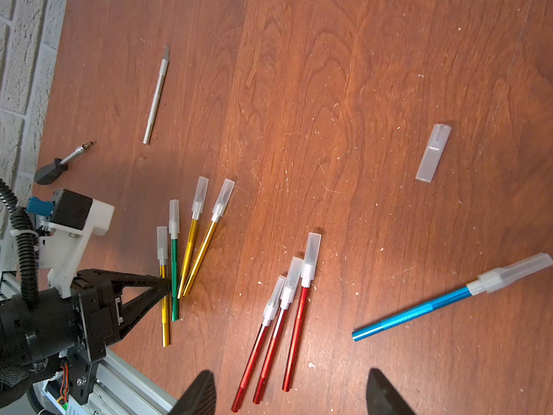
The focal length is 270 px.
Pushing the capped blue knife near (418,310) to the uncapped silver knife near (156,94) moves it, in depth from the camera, farther
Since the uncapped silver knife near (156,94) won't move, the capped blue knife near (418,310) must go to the left in the image to meet it.
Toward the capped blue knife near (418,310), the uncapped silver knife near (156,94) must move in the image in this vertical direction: down.
